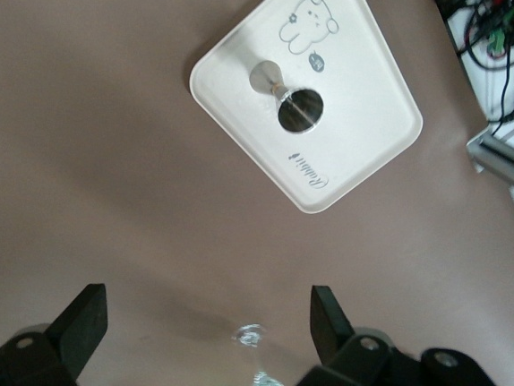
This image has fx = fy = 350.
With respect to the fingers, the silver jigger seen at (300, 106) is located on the right.
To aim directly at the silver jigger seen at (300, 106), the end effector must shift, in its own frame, up.
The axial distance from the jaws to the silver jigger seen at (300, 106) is 18.1 cm.
